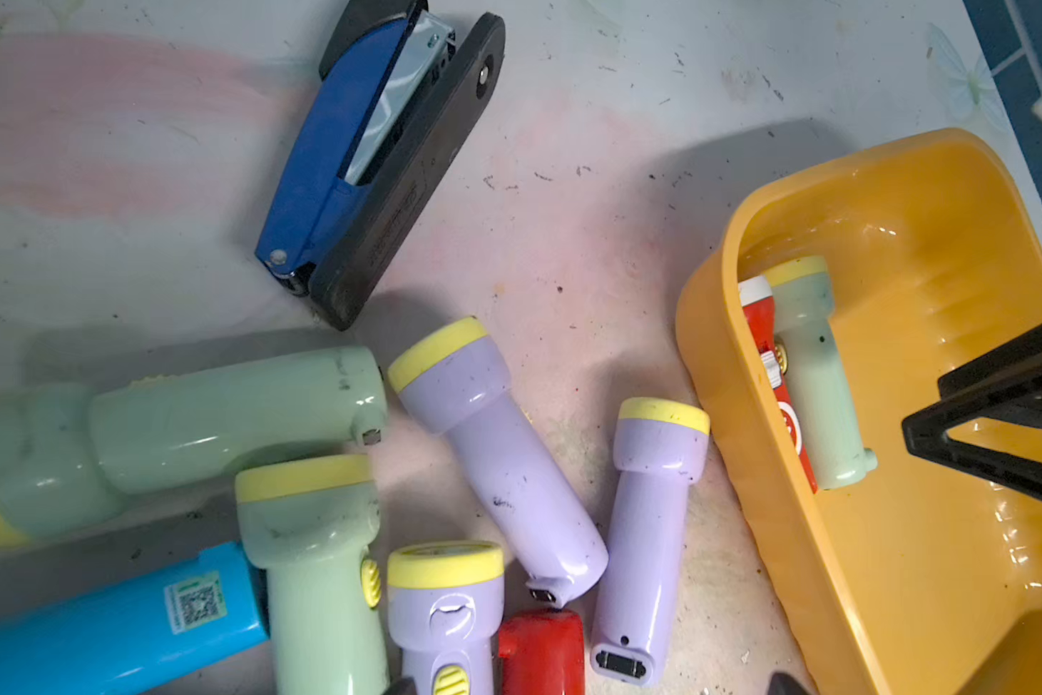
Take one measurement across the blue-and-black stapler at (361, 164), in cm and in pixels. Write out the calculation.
Real span ≈ 13.8 cm
Edge pixels: (297, 295), (436, 16)
Span in the image = √((436 − 297)² + (295 − 16)²) = 312 px
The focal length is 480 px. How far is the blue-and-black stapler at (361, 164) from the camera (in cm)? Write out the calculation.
Distance = focal length × real span / span in the image = 480 × 13.8 / 312 = 21.2 cm
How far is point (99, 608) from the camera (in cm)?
15.3
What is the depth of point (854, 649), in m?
0.208
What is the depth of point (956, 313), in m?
0.343
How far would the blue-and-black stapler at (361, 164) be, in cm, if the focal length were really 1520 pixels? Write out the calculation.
Distance = focal length × real span / span in the image = 1520 × 13.8 / 312 = 67.2 cm
